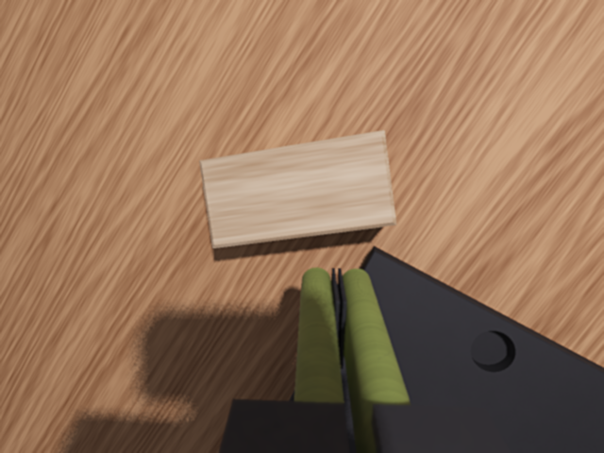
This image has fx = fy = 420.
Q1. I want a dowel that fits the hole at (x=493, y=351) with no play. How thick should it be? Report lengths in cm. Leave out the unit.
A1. 1.9

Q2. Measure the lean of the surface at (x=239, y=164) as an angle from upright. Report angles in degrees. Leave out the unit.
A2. 90

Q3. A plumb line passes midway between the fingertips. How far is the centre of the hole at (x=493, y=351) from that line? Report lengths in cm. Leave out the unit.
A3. 7.5

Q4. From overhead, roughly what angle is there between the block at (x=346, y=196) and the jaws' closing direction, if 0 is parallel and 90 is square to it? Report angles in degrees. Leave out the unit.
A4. 10

